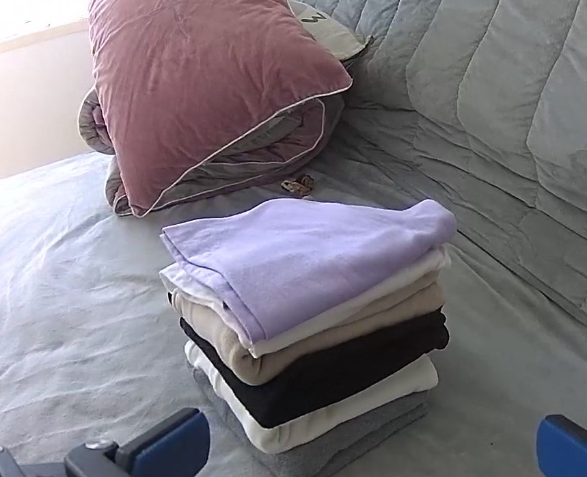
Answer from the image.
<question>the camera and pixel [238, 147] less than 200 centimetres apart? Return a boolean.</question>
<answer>true</answer>
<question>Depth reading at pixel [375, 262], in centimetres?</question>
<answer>32.7</answer>
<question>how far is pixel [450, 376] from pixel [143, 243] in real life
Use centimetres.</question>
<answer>50.2</answer>
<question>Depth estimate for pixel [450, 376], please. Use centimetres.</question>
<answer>40.4</answer>
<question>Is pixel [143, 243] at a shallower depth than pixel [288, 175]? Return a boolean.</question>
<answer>true</answer>
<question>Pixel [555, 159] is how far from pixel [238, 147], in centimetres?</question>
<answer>60.4</answer>
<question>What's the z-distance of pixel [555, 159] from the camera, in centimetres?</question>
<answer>47.6</answer>
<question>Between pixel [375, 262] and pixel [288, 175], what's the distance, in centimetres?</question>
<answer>62.7</answer>
